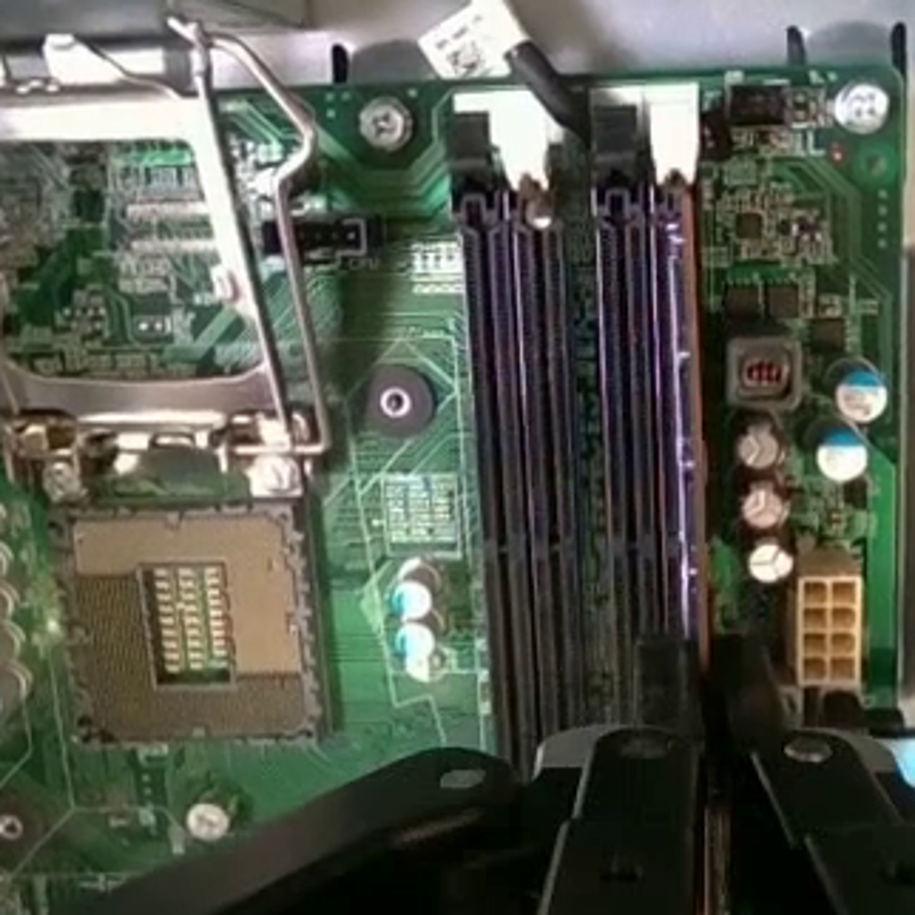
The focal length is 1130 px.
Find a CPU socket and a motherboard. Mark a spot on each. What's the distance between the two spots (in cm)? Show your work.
CPU socket: pixel (180, 620), depth ≈ 18.7 cm
Motherboard: pixel (396, 524), depth ≈ 18.3 cm
Gap across the image ≈ 4.1 cm
Depth gap = 18.7 - 18.3 = 0.4 cm
Distance = sqrt(gap across the image^2 + depth gap^2) = sqrt(4.1^2 + 0.4^2) = 4.1 cm
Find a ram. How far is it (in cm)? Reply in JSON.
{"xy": [686, 495], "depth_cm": 17.1}
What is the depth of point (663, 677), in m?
0.16
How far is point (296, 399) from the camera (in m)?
0.18
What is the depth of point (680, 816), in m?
0.10
